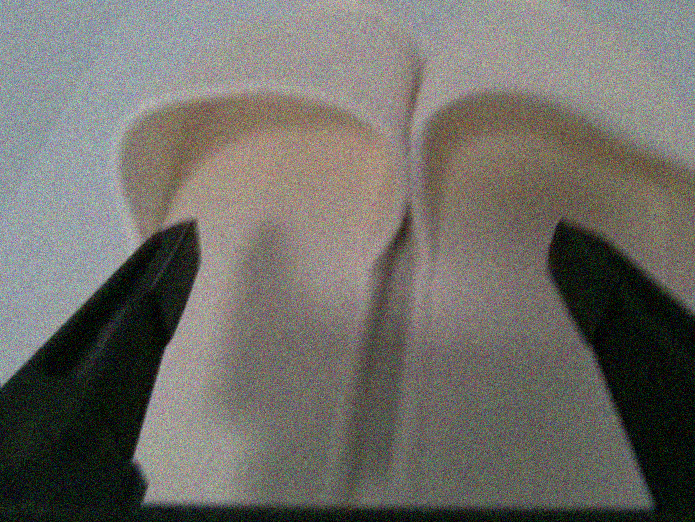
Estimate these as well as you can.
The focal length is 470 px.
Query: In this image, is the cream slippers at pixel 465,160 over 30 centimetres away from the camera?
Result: no
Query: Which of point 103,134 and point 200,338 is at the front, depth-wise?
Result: Looks like point 200,338.
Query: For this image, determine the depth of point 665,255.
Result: Around 16.4 centimetres.
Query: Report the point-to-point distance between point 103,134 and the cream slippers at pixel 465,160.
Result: Straight line: 16.6 centimetres.
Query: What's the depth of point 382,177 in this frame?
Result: That's 17.9 centimetres.
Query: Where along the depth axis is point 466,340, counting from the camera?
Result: 15.2 centimetres from the camera.
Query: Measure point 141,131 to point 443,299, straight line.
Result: Close to 11.5 centimetres.
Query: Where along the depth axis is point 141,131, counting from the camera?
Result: Roughly 15.8 centimetres from the viewpoint.
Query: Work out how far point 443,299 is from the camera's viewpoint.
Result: Roughly 16.0 centimetres from the viewpoint.
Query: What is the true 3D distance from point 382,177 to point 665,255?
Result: roughly 10.2 centimetres
